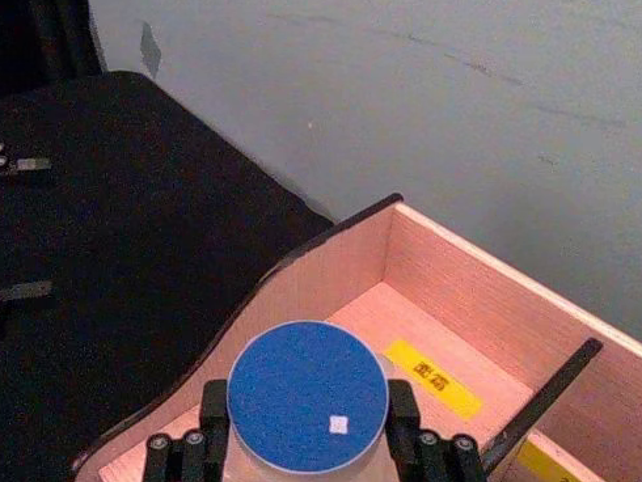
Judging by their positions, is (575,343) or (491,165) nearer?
(575,343)

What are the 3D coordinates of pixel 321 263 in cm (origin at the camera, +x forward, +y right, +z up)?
(24.3, 0.0, -1.1)

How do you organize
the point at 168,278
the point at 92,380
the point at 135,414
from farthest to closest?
the point at 168,278 → the point at 92,380 → the point at 135,414

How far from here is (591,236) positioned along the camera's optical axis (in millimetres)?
281

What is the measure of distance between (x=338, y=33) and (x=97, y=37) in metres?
0.61

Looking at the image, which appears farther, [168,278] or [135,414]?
[168,278]

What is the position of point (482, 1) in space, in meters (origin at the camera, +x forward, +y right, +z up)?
(0.273, 0.084, 0.125)

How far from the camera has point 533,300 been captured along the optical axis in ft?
0.72

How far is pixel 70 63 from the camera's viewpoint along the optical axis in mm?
797

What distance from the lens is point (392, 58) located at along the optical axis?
1.111 feet

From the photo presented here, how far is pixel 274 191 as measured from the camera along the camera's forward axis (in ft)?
1.65

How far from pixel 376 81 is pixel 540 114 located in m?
0.12

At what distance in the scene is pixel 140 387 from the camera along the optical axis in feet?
1.09

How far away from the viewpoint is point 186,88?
2.020 ft

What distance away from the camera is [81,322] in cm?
37.0

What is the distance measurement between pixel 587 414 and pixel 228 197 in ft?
1.16

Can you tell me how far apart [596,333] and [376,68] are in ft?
0.73

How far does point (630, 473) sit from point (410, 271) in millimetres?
126

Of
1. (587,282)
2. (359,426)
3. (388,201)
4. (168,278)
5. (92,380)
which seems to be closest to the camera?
(359,426)

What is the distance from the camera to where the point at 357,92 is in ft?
1.24

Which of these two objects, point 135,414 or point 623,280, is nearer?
point 135,414

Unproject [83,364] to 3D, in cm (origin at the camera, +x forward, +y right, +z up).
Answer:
(34.2, -16.3, -8.5)

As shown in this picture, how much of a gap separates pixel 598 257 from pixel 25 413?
0.35m
